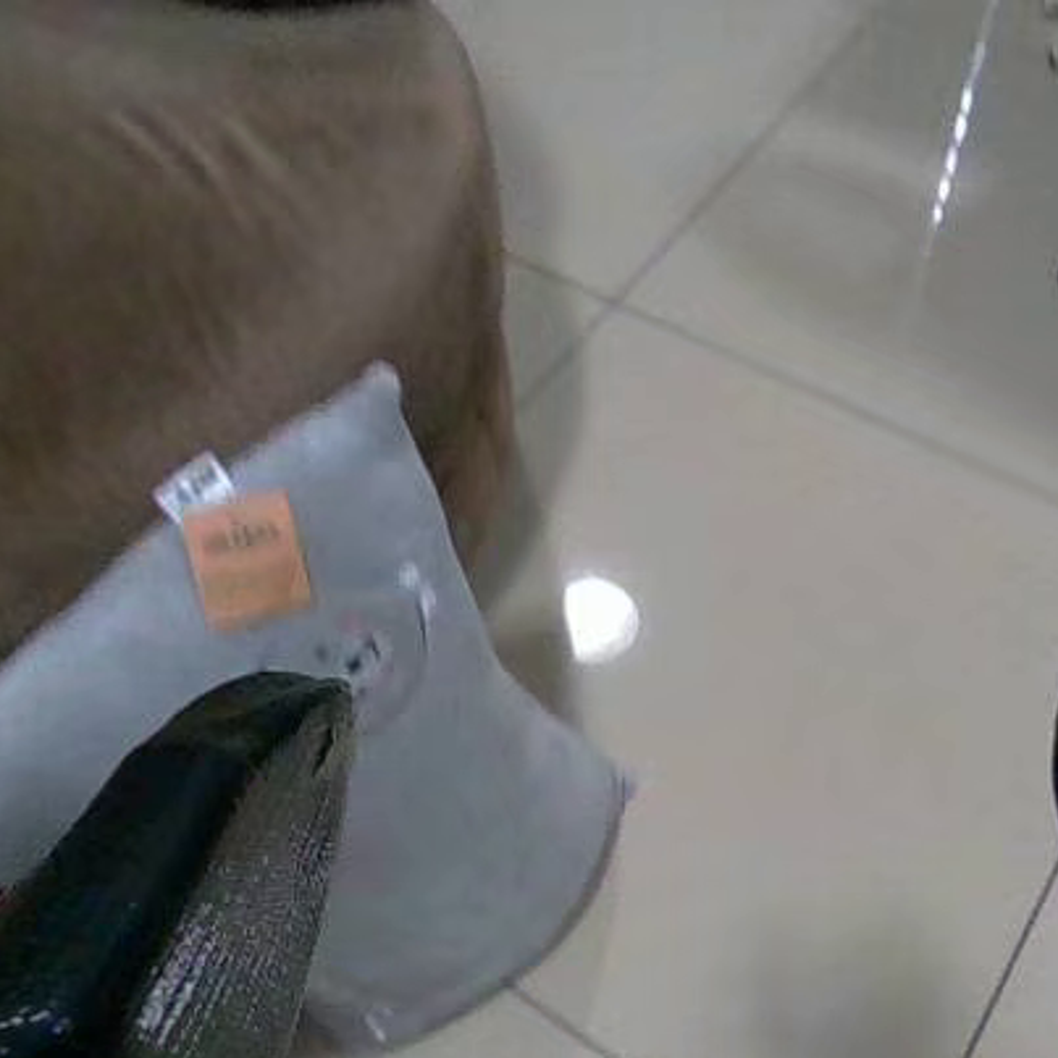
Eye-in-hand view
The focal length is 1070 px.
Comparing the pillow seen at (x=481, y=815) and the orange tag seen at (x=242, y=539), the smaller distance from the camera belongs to the orange tag.
